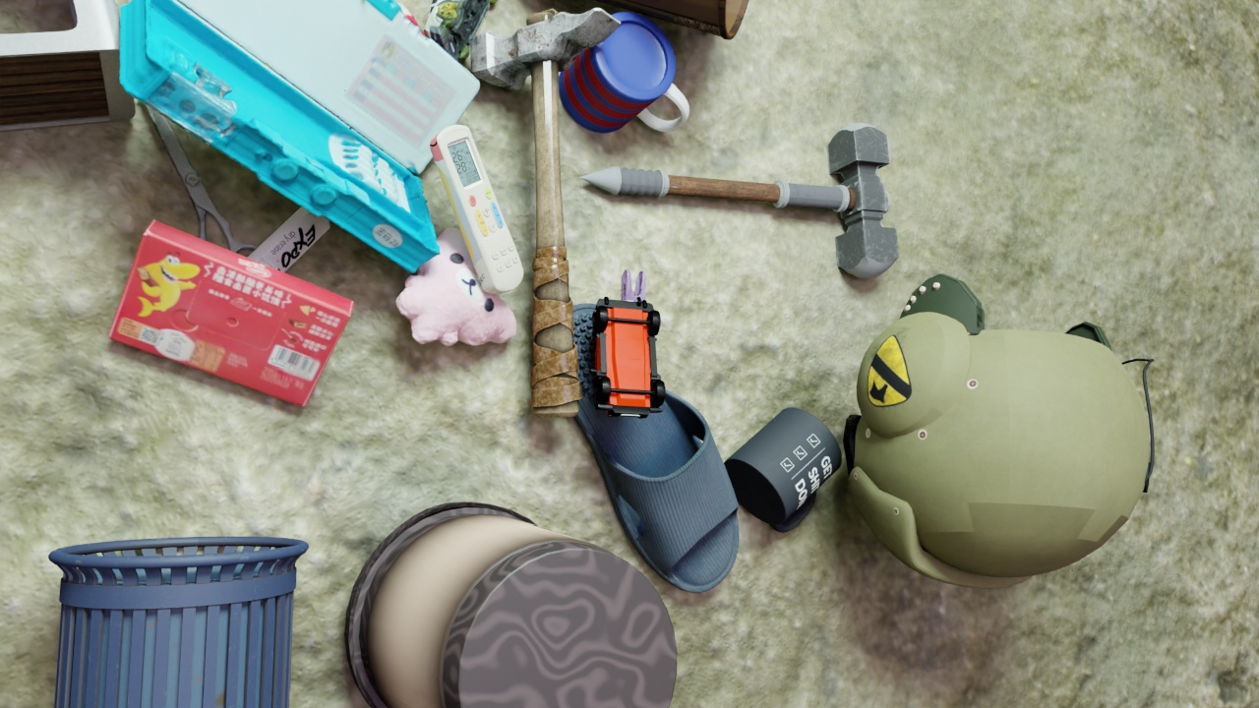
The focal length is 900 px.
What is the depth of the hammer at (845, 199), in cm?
83.3
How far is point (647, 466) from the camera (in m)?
0.692
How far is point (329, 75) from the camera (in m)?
0.636
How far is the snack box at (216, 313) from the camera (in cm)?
60.4
